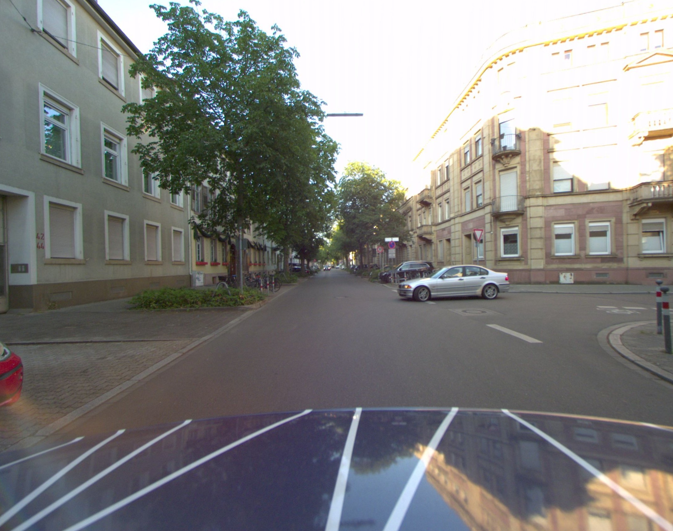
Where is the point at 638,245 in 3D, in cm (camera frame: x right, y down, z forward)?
(1598, -108, 1370)

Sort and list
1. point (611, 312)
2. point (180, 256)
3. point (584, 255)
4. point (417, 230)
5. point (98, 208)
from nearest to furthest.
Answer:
point (611, 312), point (98, 208), point (584, 255), point (180, 256), point (417, 230)

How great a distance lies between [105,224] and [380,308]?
12069mm

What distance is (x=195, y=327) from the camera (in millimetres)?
8239

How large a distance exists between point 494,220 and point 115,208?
20.1 metres

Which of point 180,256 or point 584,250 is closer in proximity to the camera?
point 584,250

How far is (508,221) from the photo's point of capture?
16.0 m

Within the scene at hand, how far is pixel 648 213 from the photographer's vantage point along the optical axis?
13.5 m

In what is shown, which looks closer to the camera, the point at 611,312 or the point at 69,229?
the point at 611,312

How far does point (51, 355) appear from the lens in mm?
6076

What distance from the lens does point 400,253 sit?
41540 mm

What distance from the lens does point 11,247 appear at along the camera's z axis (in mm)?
9777

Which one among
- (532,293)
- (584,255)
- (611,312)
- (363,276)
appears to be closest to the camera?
(611,312)

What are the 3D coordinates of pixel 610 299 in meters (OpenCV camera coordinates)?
(11.05, 1.36, 10.53)

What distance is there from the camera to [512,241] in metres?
20.0

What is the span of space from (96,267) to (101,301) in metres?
1.41

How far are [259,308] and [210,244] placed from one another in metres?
14.5

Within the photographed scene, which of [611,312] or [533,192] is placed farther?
[533,192]

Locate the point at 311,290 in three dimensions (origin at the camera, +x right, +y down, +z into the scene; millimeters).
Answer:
(-1592, 1667, 19411)

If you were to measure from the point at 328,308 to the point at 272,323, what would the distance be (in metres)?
2.63

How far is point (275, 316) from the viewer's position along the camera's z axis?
31.5 ft

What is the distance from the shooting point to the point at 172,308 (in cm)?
1046

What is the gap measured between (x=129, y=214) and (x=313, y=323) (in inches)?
461
